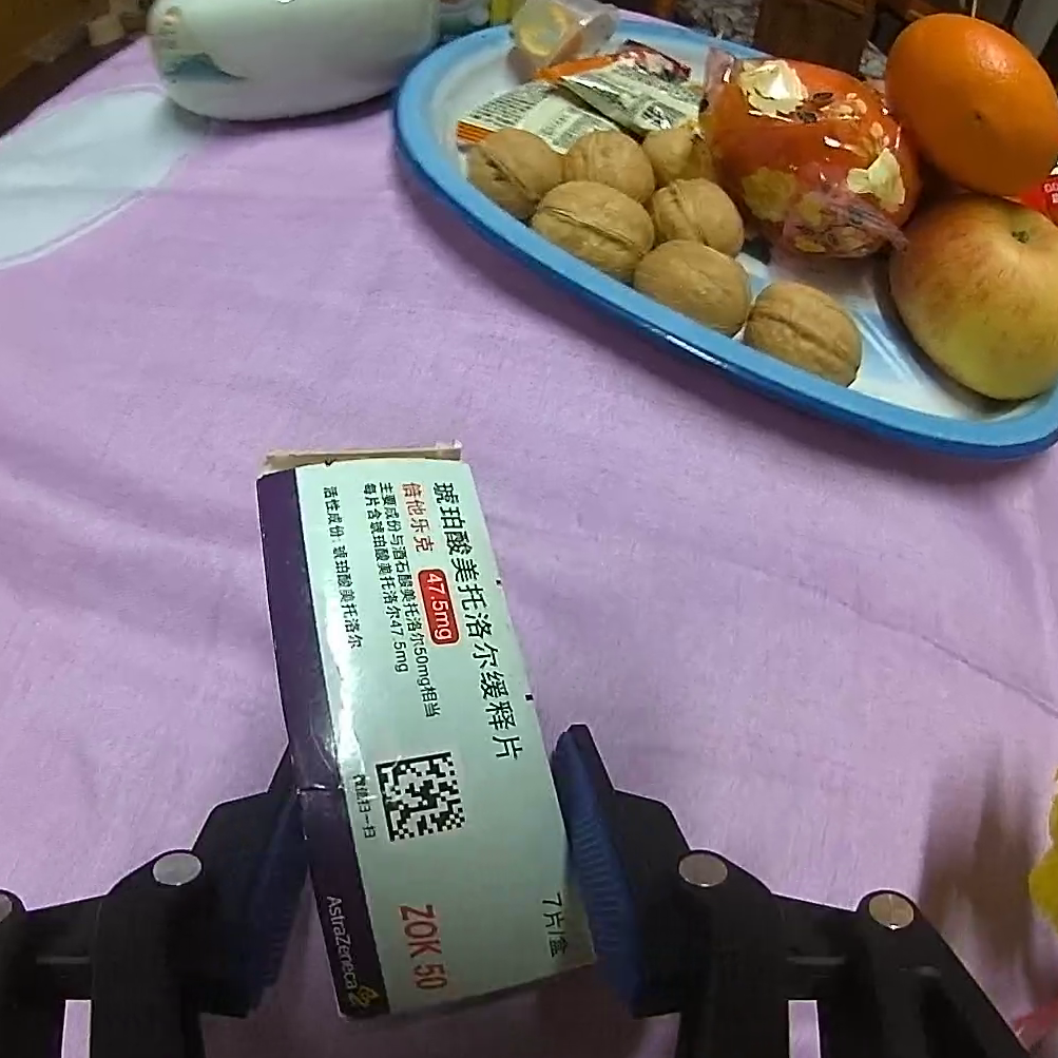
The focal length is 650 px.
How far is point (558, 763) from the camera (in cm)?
10.9
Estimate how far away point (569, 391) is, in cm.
16.3
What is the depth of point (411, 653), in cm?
10.9
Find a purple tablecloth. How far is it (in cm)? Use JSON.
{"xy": [19, 540], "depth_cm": 14.5}
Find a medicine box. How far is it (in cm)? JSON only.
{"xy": [409, 709], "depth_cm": 10.5}
